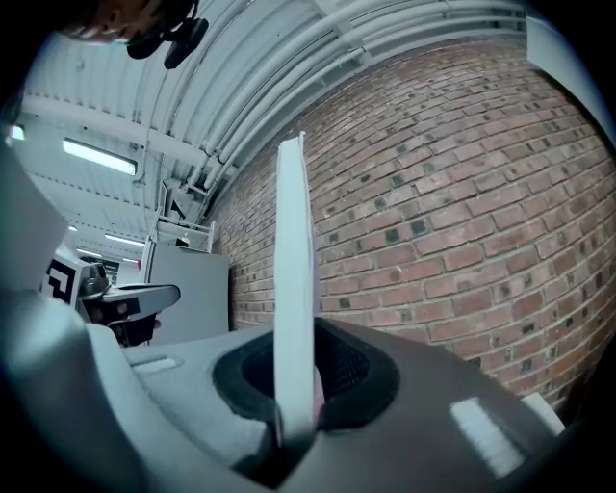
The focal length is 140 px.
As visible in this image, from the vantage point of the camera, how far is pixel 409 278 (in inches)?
13.73

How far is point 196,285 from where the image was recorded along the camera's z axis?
729 mm

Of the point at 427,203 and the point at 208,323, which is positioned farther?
the point at 208,323

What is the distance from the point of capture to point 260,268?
80.2cm

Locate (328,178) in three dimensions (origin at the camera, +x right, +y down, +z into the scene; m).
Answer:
(0.090, -0.296, 0.607)

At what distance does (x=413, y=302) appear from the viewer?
32.8 cm

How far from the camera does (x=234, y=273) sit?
3.332 feet

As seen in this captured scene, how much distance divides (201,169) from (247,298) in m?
1.434

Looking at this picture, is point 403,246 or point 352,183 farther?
point 352,183

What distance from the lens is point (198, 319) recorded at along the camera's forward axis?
0.676 meters

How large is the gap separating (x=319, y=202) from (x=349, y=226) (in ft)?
0.637

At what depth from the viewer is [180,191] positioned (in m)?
1.502

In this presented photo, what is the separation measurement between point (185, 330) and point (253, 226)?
769mm

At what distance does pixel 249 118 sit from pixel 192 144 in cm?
101.7

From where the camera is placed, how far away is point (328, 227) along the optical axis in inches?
21.92

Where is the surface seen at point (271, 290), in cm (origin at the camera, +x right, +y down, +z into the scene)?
(-18.4, 22.7, 70.1)

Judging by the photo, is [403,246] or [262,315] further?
[262,315]

